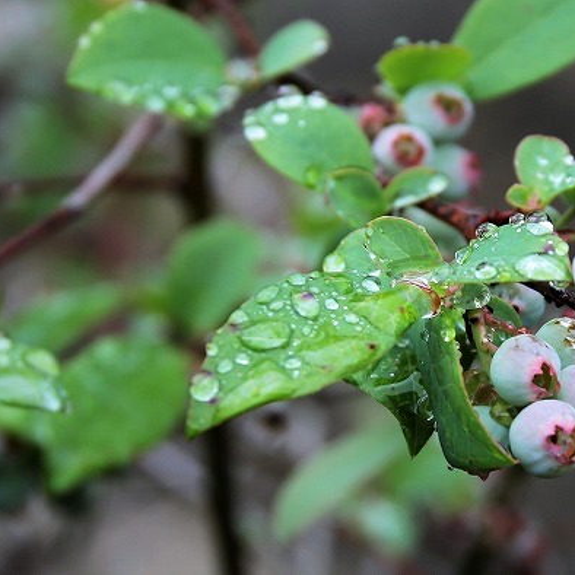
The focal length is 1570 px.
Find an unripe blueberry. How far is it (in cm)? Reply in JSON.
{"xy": [549, 438], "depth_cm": 18.2}
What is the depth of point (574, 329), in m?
0.193
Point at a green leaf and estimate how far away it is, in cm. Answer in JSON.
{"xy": [298, 343], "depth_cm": 17.7}
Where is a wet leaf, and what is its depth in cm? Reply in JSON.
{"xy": [153, 63], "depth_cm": 26.5}
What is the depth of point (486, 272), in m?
0.180
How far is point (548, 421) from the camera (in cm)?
18.2
